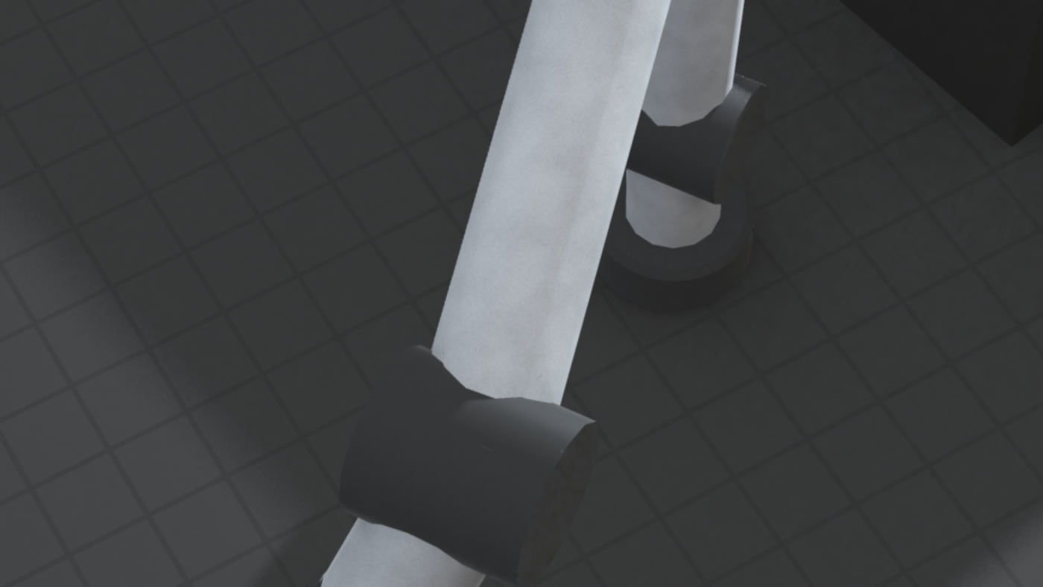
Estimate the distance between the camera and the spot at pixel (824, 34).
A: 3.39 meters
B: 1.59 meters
B
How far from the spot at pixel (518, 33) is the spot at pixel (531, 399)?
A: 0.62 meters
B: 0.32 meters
A
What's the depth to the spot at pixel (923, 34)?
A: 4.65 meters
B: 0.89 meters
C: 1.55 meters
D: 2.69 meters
C
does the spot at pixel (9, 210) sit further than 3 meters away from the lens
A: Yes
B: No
B
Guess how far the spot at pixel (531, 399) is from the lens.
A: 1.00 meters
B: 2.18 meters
A
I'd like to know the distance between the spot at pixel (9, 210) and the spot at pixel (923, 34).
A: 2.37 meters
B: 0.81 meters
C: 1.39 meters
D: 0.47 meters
D
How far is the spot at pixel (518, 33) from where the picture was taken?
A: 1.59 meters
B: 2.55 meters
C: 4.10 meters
A
